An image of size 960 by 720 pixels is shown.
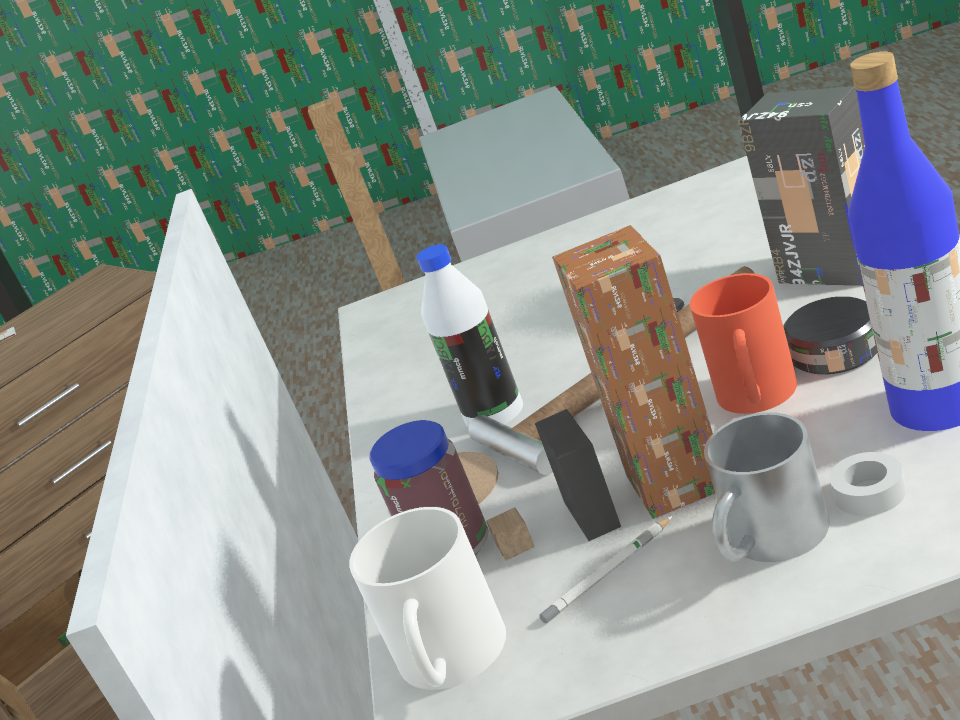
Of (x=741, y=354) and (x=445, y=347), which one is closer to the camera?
(x=741, y=354)

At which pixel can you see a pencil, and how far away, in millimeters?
(603, 571), 983 millimeters

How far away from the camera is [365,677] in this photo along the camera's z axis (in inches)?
58.91

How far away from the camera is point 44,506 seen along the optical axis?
8.011ft

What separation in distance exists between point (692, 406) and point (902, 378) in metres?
0.168

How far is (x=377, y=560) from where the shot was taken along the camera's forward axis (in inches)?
38.05

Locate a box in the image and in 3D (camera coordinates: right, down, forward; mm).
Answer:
(578, 474), at (79, 91, 1003)

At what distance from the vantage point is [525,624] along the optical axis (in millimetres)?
970

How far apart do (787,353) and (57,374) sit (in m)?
1.709

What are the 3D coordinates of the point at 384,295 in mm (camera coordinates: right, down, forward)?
(-122, -82, 1605)

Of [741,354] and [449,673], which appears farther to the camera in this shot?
[741,354]

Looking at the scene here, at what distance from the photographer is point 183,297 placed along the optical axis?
1.297m

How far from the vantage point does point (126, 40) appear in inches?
167.54

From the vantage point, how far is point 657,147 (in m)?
4.216

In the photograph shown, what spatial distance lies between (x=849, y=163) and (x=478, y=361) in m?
0.398

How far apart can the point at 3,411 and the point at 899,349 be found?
184.6 cm

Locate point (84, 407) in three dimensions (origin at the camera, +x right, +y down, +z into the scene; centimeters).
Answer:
(-77.7, 9.3, 247.3)

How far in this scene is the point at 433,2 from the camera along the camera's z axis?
422.2 centimetres

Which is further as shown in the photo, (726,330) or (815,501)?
(726,330)
